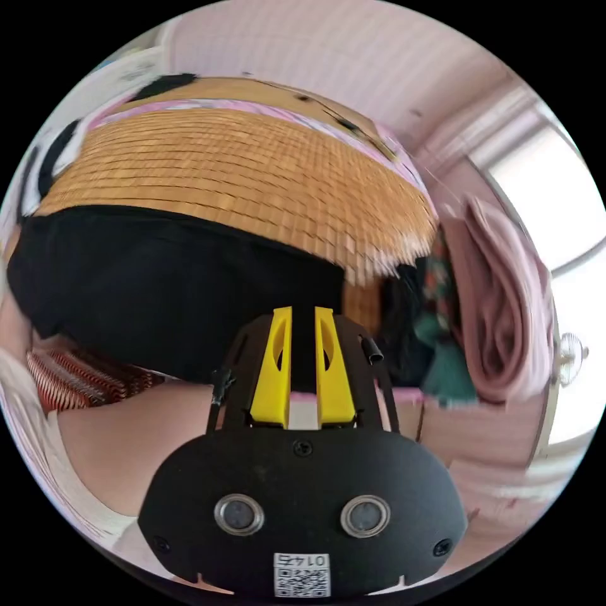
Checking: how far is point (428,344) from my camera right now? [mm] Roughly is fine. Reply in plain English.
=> Point (428,344) sits about 219 millimeters away.
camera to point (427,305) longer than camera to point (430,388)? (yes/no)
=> Yes
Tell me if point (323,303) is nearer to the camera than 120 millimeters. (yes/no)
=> No
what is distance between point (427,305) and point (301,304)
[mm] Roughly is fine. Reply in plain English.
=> I'd say 189 millimeters.
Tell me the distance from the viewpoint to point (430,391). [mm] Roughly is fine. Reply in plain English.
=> It's about 194 millimeters away.
